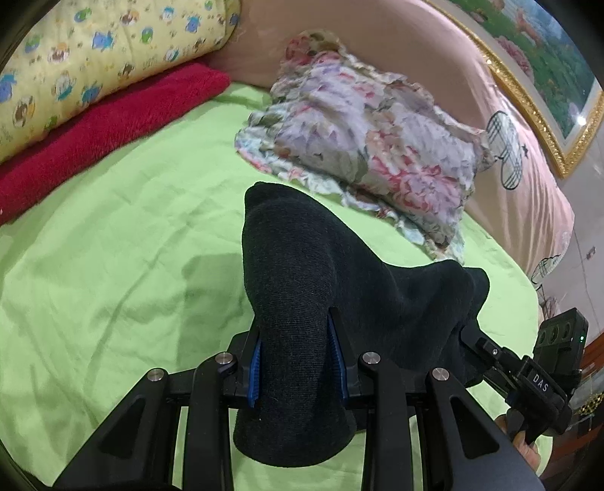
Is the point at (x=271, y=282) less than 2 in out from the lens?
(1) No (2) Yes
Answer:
1
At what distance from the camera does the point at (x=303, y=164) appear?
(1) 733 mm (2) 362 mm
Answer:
2
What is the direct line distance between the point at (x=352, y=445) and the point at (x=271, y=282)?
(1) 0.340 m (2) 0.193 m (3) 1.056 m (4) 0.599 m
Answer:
2
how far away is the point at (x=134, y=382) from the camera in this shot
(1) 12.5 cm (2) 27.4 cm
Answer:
1
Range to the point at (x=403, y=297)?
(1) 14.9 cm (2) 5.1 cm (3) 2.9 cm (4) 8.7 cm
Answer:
1
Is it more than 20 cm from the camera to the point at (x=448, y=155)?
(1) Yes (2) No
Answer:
1
